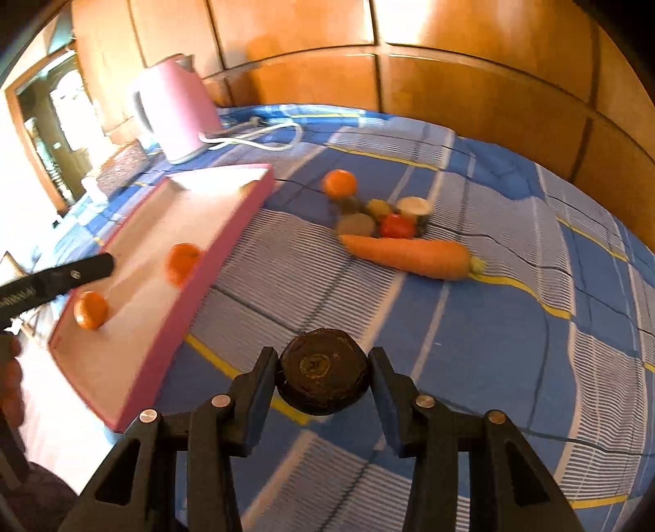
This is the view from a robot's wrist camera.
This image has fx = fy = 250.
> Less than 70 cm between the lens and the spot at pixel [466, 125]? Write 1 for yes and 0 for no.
1
